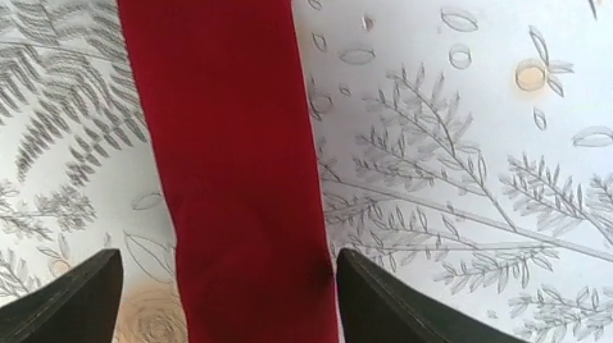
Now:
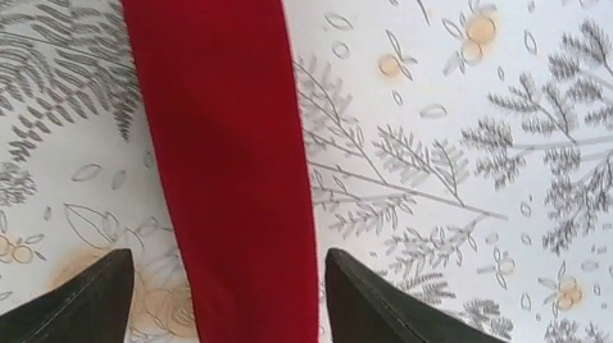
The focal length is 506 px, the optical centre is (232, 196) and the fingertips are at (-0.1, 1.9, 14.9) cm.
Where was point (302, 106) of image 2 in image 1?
[402, 130]
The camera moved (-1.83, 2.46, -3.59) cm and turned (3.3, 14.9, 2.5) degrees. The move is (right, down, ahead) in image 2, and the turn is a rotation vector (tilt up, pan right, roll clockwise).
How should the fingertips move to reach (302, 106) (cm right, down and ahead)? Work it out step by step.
Same point in image 1: (402, 130)
Lens distortion: small
Corrected for the turn = (402, 130) rotated by (-3.3, -14.9, -2.5) degrees = (262, 158)
Shift in y = 158 - 106 = 52 px
Pixels from centre = 158 - 196 = -38 px
Depth = (focal length * move down - pixels from centre * move ahead) / shift = (506 * 2.46 - (-38) * (-3.59)) / 52 = (1244.76 - 136.42) / 52 = 1108.34 / 52 = 21.3 cm
Right of the camera = (x - centre x) * depth / focal length = (302 - 232) * 21.3 / 506 = 2.9 cm
Down from the camera = (y - centre y) * depth / focal length = (106 - 196) * 21.3 / 506 = -3.8 cm
Offset = (right, down, depth) - fingertips = (2.9, -3.8, 21.3) - (-0.1, 1.9, 14.9) = (3.0, -5.7, 6.4) cm
Would closing now pinch that exact spot? no
